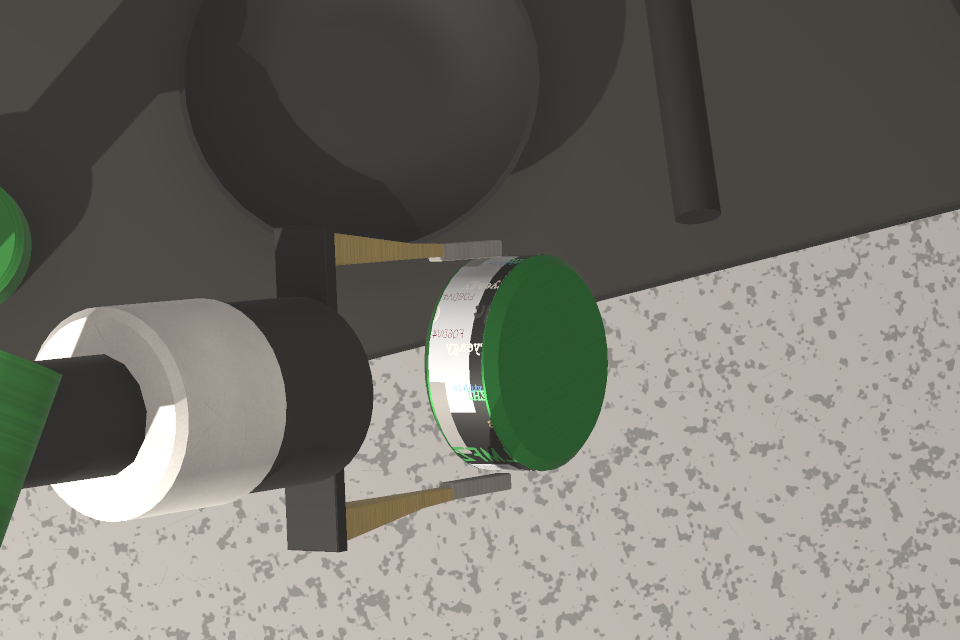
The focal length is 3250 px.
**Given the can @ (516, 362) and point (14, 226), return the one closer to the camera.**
The can @ (516, 362).

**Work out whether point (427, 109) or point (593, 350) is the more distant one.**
Point (427, 109).

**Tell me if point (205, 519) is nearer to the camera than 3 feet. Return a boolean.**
False

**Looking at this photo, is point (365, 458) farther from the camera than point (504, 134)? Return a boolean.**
True

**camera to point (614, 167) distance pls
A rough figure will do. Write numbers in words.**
Five feet.

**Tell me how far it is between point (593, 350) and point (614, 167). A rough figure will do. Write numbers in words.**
One foot.

